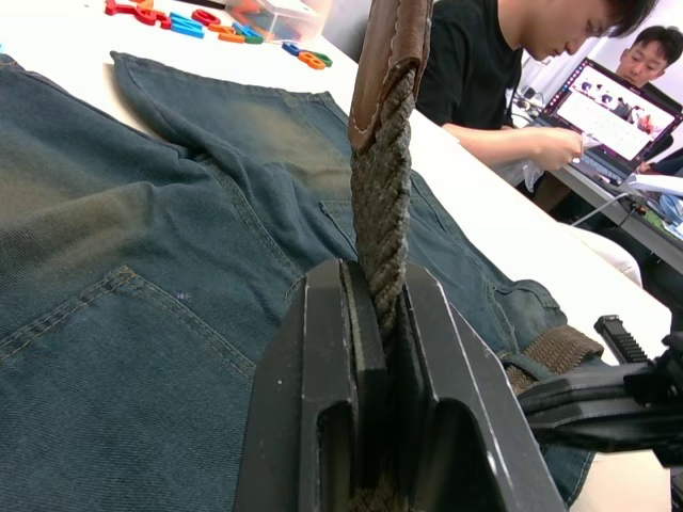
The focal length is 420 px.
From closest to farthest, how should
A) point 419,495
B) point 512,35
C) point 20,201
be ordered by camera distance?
point 419,495 → point 20,201 → point 512,35

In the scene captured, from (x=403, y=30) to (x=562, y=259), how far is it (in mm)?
589

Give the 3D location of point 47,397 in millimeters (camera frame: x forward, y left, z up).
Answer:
(177, 123, -59)

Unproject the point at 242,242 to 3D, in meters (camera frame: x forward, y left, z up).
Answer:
(0.300, 0.069, 0.011)

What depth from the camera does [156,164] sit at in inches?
12.25

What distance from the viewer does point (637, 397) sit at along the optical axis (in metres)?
0.189

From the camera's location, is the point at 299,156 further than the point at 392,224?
Yes

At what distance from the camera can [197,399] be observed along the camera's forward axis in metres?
0.205

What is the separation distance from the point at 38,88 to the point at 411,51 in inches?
14.11

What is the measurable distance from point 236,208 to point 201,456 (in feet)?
0.609

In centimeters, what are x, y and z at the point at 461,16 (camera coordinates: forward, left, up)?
(87.1, -25.7, 50.9)

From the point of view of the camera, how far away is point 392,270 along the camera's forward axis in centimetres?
7.0

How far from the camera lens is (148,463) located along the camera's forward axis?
175 millimetres

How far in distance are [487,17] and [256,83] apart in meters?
0.627

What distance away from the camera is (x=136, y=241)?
0.255m

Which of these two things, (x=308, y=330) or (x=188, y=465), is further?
(x=188, y=465)

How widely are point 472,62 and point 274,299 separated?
32.72 inches

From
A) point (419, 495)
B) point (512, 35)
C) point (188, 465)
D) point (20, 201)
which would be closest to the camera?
point (419, 495)

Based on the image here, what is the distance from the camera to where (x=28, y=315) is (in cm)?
19.8

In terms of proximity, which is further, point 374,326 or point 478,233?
point 478,233

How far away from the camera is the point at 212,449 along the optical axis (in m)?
0.189

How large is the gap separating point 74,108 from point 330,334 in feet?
1.150

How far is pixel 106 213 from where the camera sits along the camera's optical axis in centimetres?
25.7
